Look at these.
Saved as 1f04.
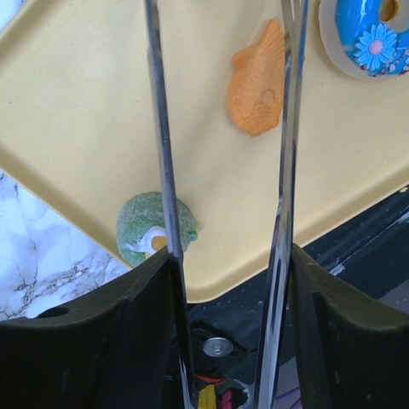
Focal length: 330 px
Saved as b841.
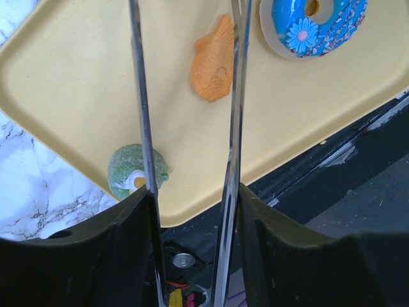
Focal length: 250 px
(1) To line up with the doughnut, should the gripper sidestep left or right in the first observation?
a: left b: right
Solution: b: right
